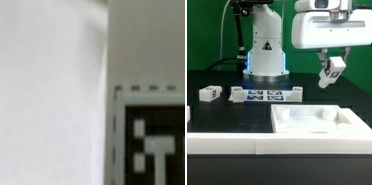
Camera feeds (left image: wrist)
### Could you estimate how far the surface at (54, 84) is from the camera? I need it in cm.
I'd estimate 20.2 cm.

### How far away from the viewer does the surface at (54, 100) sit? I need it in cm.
That's 20.5 cm.

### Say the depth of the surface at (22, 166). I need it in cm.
That's 21.9 cm.

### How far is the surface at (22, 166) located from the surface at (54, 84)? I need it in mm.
approx 41 mm

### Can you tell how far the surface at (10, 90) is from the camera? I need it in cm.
About 20.7 cm.

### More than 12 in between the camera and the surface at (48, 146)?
no

